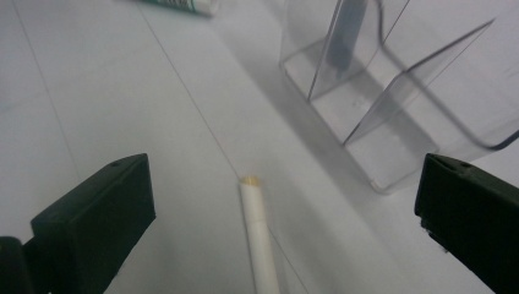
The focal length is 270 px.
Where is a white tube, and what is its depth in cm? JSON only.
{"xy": [263, 267], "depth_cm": 15.8}
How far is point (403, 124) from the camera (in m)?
0.192
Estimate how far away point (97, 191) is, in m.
0.064
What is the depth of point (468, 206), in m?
0.070
